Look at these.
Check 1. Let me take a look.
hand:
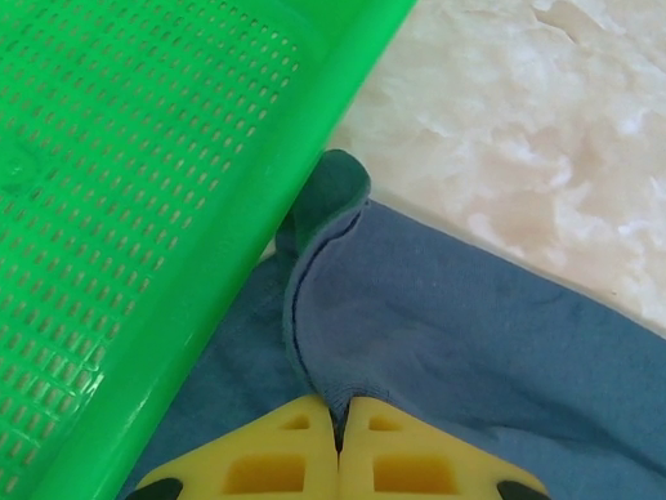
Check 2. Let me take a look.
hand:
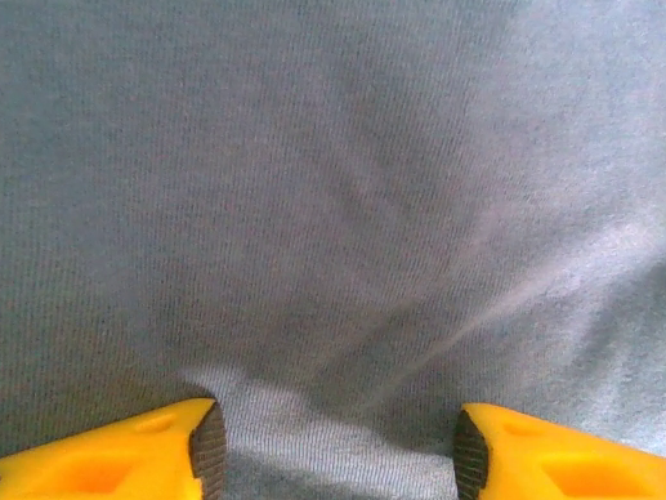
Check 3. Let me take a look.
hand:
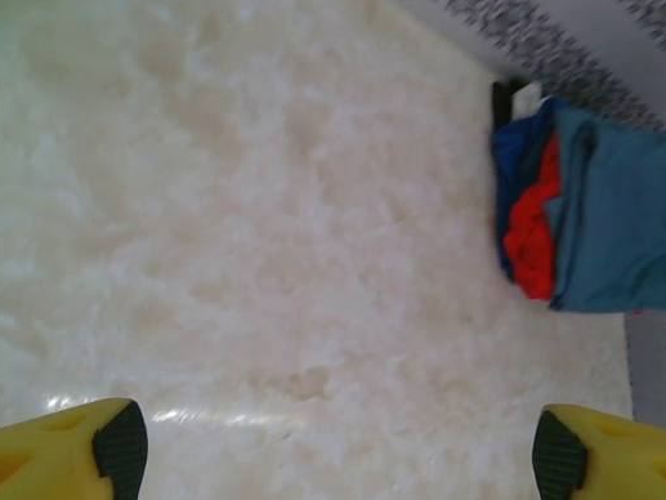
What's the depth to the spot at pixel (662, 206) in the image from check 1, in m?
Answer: 0.285 m
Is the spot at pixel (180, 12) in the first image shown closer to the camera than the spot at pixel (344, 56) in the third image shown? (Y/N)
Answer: Y
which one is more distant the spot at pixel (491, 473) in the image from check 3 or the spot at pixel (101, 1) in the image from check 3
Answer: the spot at pixel (491, 473) in the image from check 3
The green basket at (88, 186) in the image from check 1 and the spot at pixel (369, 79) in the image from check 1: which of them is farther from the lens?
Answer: the spot at pixel (369, 79) in the image from check 1
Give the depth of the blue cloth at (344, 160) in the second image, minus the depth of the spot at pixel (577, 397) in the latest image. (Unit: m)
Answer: -0.574 m
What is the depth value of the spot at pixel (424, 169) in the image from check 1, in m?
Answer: 0.272 m
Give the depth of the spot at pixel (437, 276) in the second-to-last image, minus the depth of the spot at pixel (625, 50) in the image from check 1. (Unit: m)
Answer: -0.219 m
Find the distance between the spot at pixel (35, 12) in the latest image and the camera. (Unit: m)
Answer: 0.332 m
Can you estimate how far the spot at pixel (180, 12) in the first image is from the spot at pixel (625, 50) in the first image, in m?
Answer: 0.270 m
